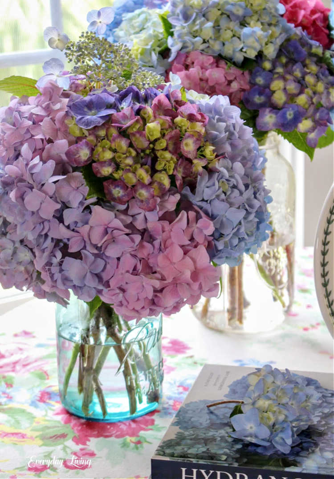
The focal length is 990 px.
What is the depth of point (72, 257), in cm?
77.9
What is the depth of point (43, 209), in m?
0.751
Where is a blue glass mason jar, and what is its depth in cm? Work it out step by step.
Location: (107, 363)
Edge pixels: (70, 299), (142, 414)
Span in the image = √((142 − 70)² + (414 − 299)²) = 136 px
True span ≈ 12.2 cm
Depth = focal length × true span ÷ span in the image = 990 × 12.2 ÷ 136 = 88.8 cm
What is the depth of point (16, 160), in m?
0.769
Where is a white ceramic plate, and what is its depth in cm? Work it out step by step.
Location: (326, 261)
Edge pixels: (330, 333), (333, 184)
Span in the image = √((333 − 330)² + (333 − 184)²) = 149 px
True span ≈ 13.6 cm
Depth = focal length × true span ÷ span in the image = 990 × 13.6 ÷ 149 = 90.4 cm
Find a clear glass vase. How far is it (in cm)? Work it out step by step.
Location: (263, 269)
Edge pixels: (240, 331), (277, 135)
Span in the image = √((277 − 240)² + (331 − 135)²) = 199 px
True span ≈ 22.3 cm
Depth = focal length × true span ÷ span in the image = 990 × 22.3 ÷ 199 = 110.9 cm
